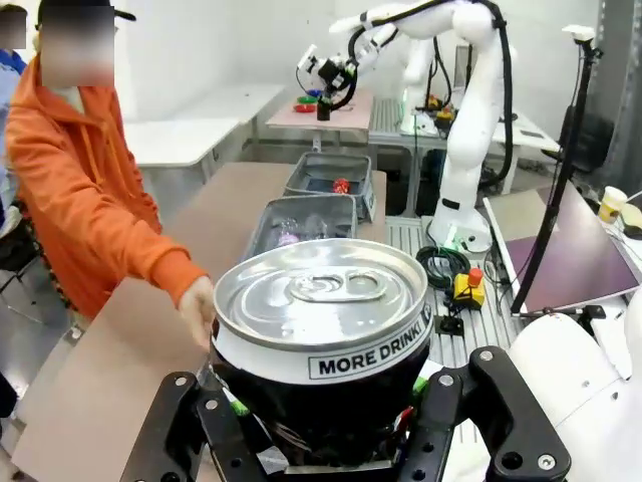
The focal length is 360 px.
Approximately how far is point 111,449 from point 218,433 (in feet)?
1.772

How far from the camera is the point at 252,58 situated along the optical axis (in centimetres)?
326.2

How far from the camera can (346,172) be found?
46.20 inches

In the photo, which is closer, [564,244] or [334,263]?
[334,263]

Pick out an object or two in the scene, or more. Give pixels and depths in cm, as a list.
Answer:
- dark can [323, 346]: 8.1 cm

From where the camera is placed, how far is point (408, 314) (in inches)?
3.54

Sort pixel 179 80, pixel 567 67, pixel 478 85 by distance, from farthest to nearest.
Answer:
pixel 567 67, pixel 179 80, pixel 478 85

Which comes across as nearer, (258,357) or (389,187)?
(258,357)

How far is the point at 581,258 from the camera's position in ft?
2.787

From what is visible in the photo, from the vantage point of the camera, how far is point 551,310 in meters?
0.769

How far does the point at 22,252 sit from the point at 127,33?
4.749 ft

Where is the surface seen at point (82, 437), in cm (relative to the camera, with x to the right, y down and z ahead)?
(-39.7, 31.6, 44.9)

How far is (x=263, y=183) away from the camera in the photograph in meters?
1.166

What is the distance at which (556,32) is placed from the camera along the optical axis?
2577mm

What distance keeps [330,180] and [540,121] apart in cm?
315.6

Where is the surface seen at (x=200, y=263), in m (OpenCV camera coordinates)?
(-0.290, 0.041, 0.830)

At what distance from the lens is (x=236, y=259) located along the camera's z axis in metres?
0.846

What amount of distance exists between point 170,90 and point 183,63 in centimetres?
27.5
